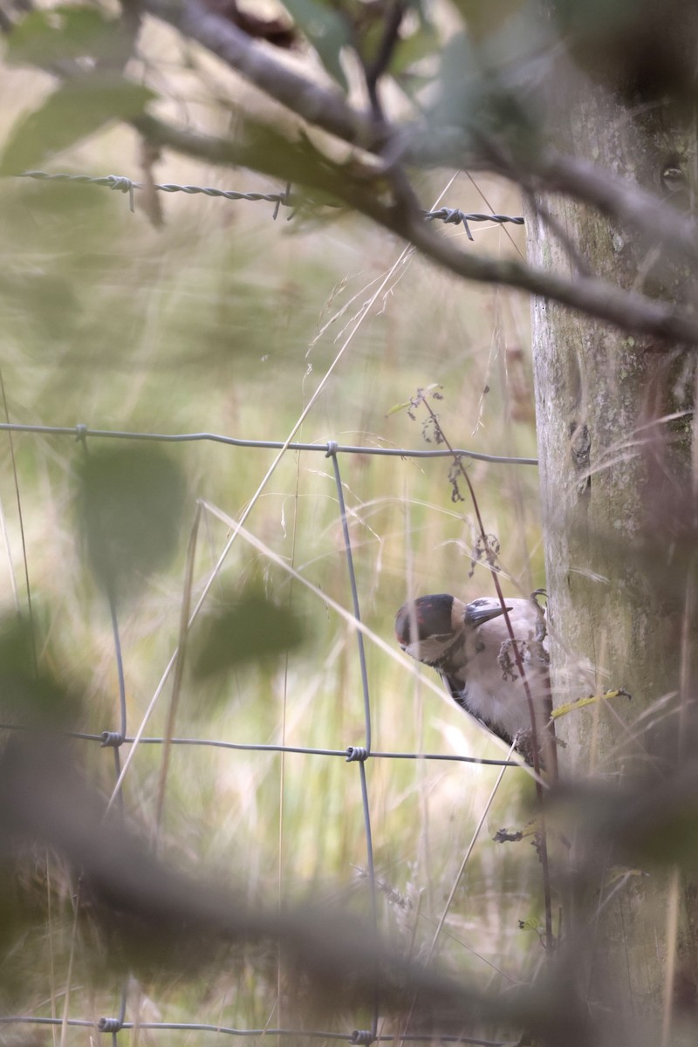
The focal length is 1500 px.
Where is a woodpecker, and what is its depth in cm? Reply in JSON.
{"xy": [486, 660], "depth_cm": 94.4}
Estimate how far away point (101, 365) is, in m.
0.31
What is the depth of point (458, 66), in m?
0.31
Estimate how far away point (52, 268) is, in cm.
30.6
